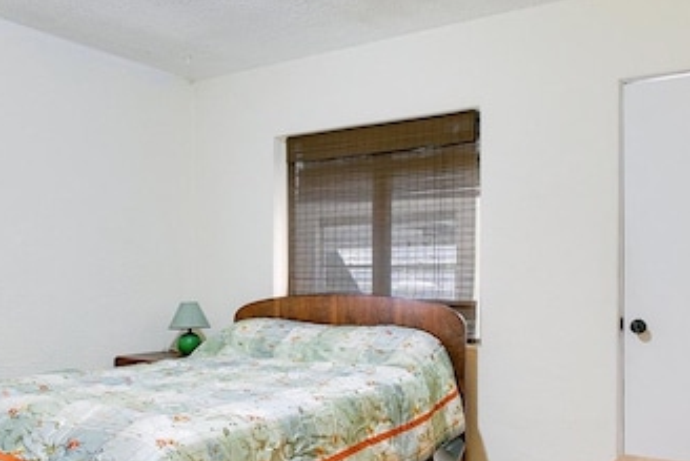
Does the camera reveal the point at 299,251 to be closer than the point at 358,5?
No

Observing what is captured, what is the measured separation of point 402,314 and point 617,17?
67.0 inches

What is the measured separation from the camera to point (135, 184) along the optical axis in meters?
4.04

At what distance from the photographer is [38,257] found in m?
3.49

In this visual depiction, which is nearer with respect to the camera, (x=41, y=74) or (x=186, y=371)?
(x=186, y=371)

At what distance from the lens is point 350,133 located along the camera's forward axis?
3825 mm

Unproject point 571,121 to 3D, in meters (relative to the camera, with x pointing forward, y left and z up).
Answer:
(3.08, -1.05, 0.50)

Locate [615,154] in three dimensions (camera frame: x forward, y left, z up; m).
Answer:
(2.96, -1.21, 0.33)

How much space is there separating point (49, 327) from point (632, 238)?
2959 millimetres

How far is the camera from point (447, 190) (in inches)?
137

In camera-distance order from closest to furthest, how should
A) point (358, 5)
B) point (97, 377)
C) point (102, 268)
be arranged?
point (97, 377) < point (358, 5) < point (102, 268)

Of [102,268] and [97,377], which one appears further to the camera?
[102,268]

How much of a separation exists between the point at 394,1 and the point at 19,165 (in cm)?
206

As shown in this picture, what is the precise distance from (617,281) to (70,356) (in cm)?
285

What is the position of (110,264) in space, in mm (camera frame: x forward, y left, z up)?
(3849, 1369, -207)

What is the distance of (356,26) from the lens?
348cm

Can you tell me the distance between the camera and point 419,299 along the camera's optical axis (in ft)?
11.5

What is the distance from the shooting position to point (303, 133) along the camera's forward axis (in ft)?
13.0

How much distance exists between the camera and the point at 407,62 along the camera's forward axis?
3.58 m

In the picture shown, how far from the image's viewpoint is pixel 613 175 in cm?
295

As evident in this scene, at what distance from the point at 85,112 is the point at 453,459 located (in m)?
2.74

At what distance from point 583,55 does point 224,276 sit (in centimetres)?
245

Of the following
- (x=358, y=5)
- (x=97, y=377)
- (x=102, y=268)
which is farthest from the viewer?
(x=102, y=268)
